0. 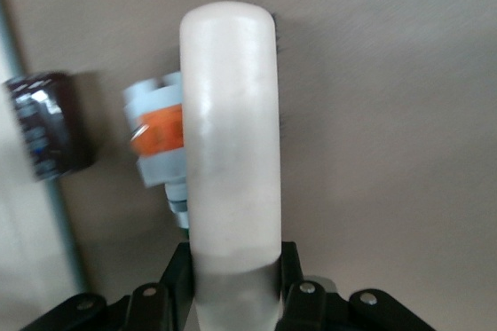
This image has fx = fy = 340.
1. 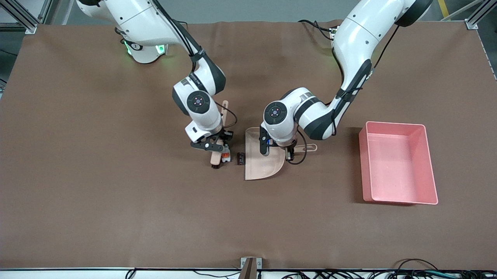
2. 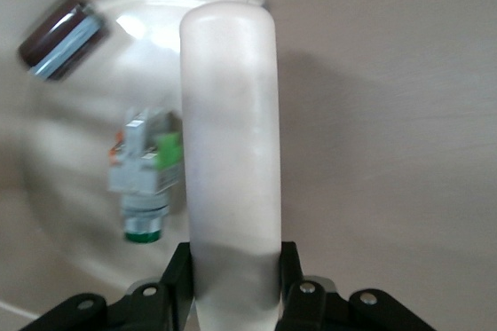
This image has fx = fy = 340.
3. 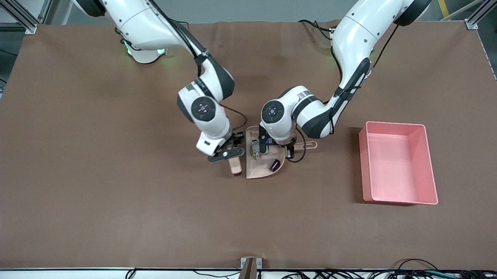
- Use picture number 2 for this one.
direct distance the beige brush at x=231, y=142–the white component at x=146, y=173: 9.5 centimetres
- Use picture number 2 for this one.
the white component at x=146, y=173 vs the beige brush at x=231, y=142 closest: the beige brush
